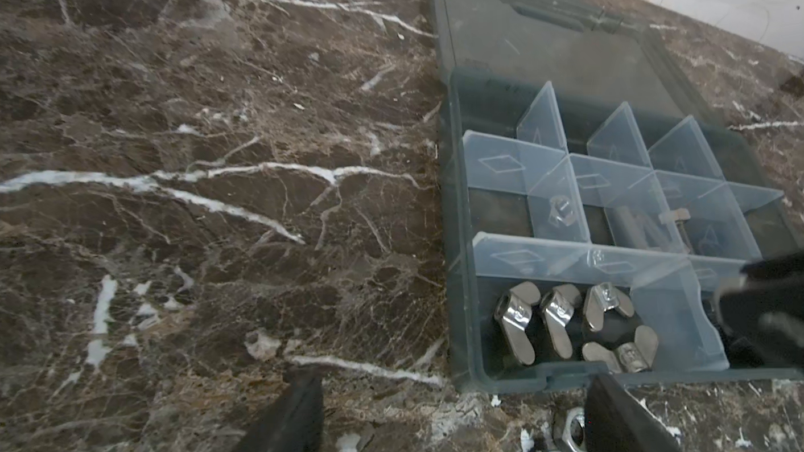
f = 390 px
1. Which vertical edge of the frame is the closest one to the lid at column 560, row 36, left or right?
right
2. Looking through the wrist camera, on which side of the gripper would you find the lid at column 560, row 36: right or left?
right
